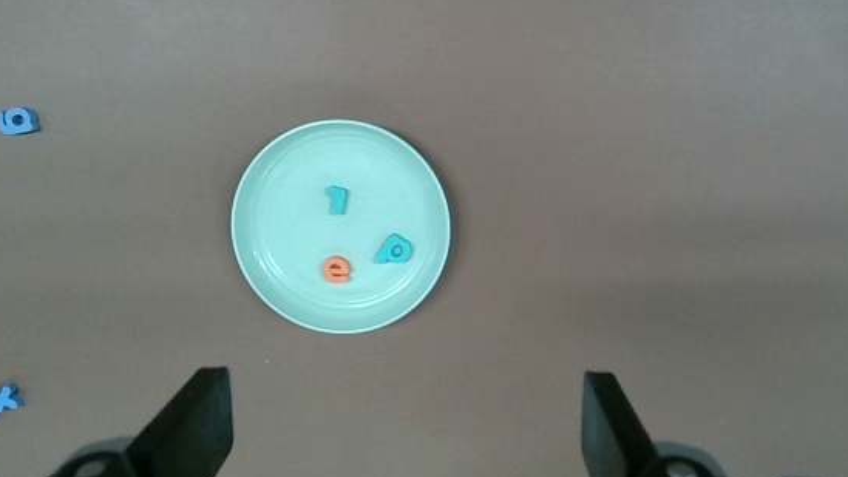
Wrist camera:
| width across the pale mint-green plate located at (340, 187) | 7.8 in |
